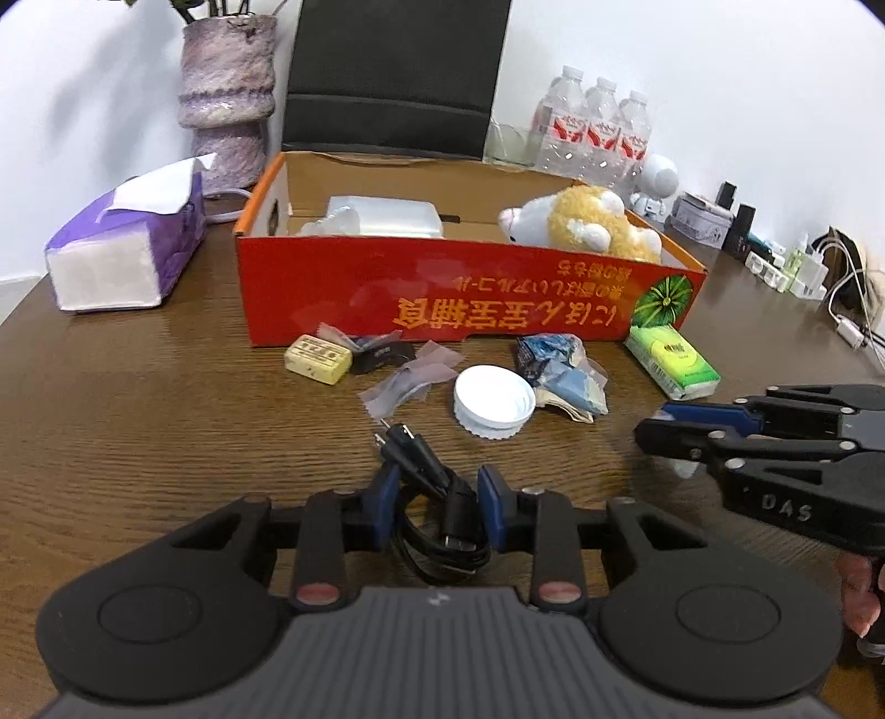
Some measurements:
**In this frame rotated by 180 degrees, is the white packet at 382,216 to the left or right of the plush toy at 586,220?**
Right.

**Horizontally speaking, is the white figurine at 655,183 between the white packet at 382,216 and the right edge of the image?**
Yes.

